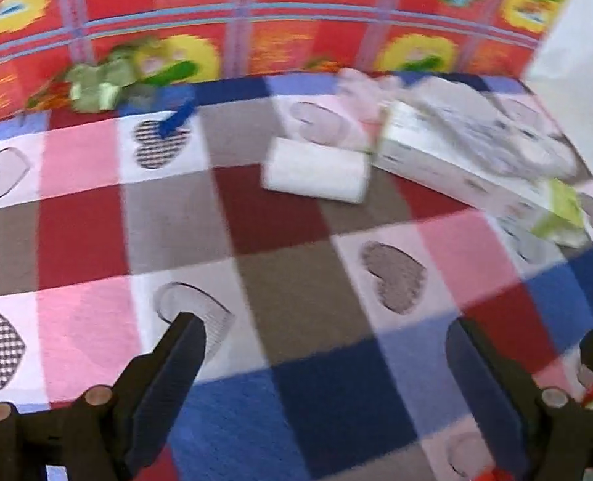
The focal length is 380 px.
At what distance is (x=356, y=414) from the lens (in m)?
0.218

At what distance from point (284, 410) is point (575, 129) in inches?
21.17

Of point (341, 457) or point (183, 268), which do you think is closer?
point (341, 457)

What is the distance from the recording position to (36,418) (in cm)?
6.8

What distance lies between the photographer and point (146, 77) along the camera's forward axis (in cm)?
32.1

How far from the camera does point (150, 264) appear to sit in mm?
248

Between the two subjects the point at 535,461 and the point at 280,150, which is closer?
the point at 535,461

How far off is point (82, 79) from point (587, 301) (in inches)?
20.34

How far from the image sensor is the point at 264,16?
302 mm

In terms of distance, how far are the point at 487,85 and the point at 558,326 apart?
32.8 centimetres

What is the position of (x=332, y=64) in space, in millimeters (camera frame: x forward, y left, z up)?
(380, -37, 191)

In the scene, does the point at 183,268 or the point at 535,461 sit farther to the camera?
the point at 183,268

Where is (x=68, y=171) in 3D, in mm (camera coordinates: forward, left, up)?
(272, 191, 54)

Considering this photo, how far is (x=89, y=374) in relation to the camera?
20.4 centimetres

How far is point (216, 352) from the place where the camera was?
0.743 feet

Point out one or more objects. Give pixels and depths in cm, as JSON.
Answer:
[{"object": "checked heart-print tablecloth", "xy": [277, 278], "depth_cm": 25.7}, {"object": "small blue scrap", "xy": [175, 121], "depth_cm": 31.3}, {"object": "green crumpled wrapper", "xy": [102, 84], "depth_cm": 28.6}, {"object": "white folded tissue wad", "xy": [317, 170], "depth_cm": 28.8}]

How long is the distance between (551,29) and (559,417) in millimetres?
562

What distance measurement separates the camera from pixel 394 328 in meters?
0.250
